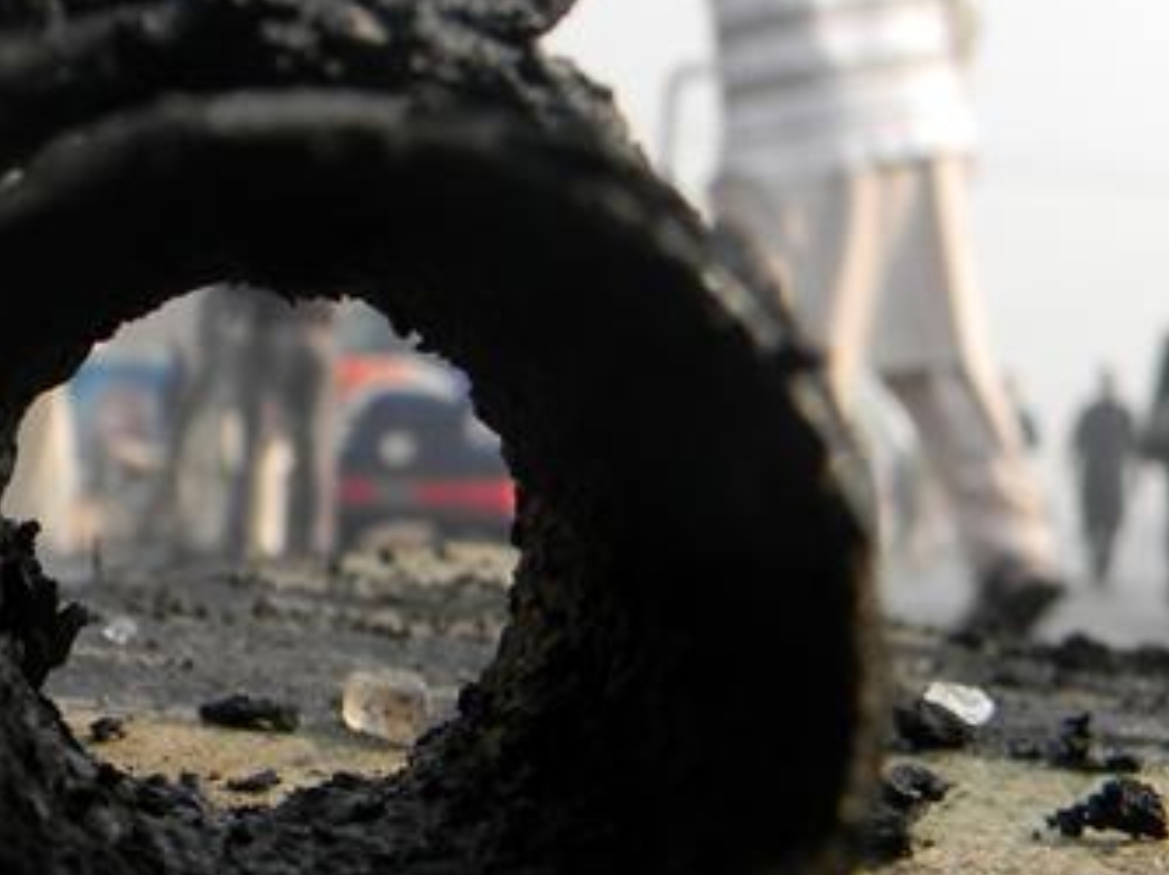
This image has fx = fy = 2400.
What is the depth value of the white trousers near (908, 330)?
Around 413 cm.
